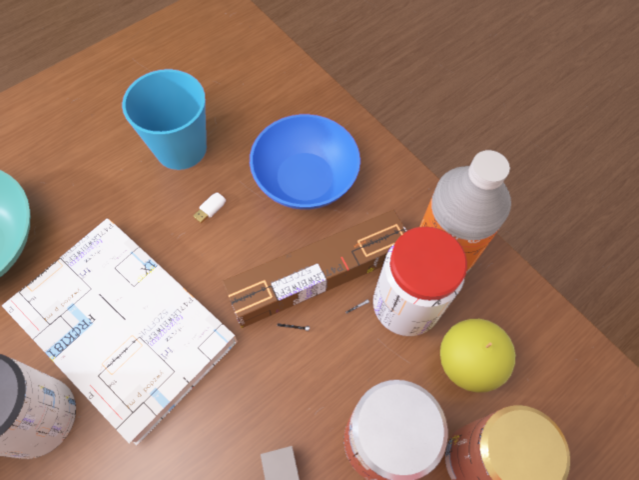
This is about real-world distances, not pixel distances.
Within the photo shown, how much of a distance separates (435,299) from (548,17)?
5.698ft

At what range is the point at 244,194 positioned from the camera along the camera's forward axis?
2.045 feet

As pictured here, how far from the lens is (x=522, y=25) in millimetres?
1814

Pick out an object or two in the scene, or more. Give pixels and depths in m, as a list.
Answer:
- box (313,269): 0.544 m
- jar (419,280): 0.452 m

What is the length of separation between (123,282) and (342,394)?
0.817 ft

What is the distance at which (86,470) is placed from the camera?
494 millimetres

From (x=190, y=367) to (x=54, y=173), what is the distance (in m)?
0.298

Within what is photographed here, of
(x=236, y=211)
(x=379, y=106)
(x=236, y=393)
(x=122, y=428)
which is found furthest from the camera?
(x=379, y=106)

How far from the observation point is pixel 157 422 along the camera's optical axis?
51.3 cm

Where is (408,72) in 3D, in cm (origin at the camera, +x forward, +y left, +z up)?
(171.5, -28.5, 53.4)

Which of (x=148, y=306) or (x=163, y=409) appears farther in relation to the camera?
(x=148, y=306)

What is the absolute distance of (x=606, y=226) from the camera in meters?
1.490

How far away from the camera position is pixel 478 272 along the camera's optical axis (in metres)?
0.587

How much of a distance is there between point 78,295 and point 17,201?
13.7cm

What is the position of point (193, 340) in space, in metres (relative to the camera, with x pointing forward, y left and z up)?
(0.524, 0.123, -0.098)

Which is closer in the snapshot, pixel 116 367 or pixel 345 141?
pixel 116 367

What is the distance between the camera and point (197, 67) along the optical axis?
2.310 ft

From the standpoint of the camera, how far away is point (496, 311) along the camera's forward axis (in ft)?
1.865
